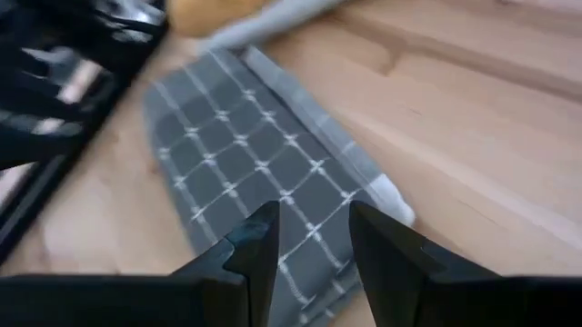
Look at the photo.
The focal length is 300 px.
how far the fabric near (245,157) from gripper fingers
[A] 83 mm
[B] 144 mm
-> [B] 144 mm
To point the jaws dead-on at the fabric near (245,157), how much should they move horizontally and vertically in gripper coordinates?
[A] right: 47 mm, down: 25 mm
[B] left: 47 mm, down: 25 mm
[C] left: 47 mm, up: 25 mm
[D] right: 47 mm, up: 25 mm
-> [B] left: 47 mm, down: 25 mm
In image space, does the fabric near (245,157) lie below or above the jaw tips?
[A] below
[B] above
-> [B] above
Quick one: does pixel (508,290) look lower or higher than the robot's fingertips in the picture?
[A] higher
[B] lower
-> [B] lower
